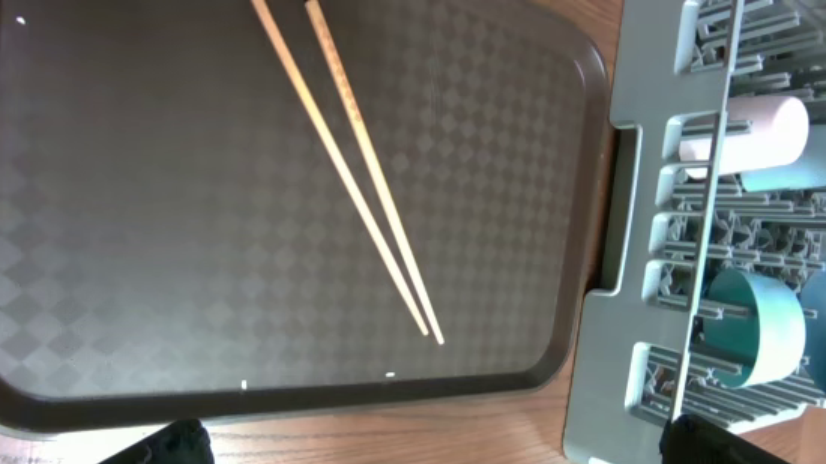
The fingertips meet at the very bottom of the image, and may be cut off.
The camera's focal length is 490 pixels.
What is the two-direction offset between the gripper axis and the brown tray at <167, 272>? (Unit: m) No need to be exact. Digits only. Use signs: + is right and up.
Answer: (-0.14, -0.04)
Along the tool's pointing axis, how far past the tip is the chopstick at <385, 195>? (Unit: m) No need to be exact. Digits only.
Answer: 0.25
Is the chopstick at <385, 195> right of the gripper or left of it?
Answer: left
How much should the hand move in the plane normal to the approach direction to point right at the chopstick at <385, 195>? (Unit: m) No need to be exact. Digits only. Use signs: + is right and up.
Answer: (-0.03, -0.03)
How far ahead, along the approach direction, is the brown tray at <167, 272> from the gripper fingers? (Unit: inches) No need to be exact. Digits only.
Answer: 7
